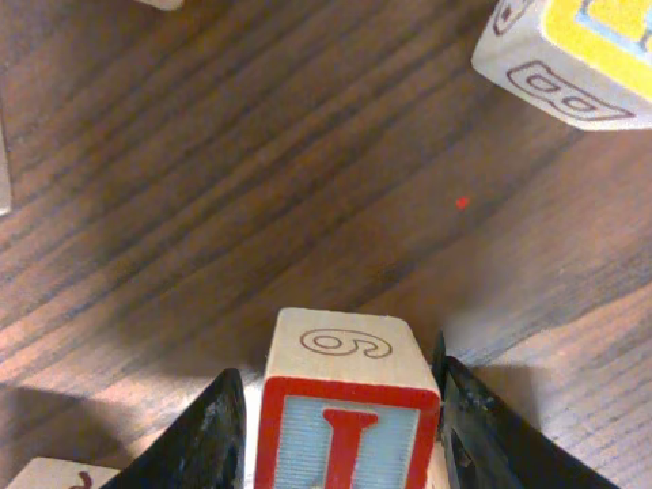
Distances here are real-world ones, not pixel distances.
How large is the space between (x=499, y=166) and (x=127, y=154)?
0.081 meters

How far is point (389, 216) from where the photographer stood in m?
0.098

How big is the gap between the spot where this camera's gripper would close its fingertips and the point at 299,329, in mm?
19

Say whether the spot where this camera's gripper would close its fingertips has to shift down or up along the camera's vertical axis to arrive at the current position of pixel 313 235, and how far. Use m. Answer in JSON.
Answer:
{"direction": "up", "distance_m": 0.036}

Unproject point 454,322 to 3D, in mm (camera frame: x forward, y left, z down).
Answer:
(103, -30, 18)

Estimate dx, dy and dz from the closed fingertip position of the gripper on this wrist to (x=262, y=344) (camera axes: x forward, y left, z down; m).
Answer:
(0.009, 0.015, -0.011)

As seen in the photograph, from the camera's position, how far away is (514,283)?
10.2cm

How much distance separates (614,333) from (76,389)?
5.12 inches

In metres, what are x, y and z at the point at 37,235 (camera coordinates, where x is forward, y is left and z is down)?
(0.098, 0.064, -0.002)

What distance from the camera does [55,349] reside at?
0.103 metres

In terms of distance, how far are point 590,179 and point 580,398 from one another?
2.13 inches

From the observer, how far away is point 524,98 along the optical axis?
3.57 inches

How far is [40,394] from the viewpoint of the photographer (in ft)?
0.347

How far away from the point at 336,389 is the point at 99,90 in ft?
0.251

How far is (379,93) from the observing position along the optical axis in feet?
0.303

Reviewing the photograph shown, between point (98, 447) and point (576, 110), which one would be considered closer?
point (576, 110)

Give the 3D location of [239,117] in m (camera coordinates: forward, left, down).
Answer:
(0.093, 0.018, -0.027)

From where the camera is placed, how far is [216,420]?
74 millimetres

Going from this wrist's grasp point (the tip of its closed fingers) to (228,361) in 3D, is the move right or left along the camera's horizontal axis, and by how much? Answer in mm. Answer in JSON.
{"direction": "left", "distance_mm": 24}

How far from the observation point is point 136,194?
0.096 metres

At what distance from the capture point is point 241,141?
0.308 ft

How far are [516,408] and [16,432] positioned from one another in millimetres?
123
